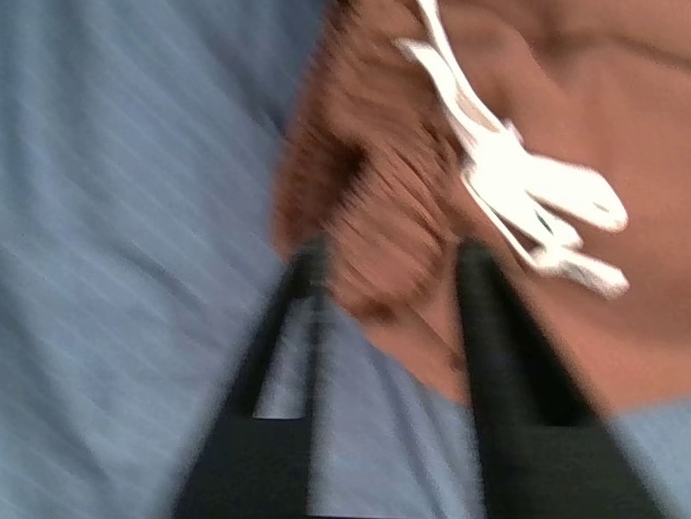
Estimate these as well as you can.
how far away is the spot at (577, 68) from the spot at (138, 446)
(Unit: inches) Answer: 8.3
how far away is the spot at (47, 507) from the spot at (70, 508)
(Unit: inches) Answer: 0.3
how far away is the spot at (279, 84) from the spot at (324, 109)
(Unit: inches) Answer: 0.7
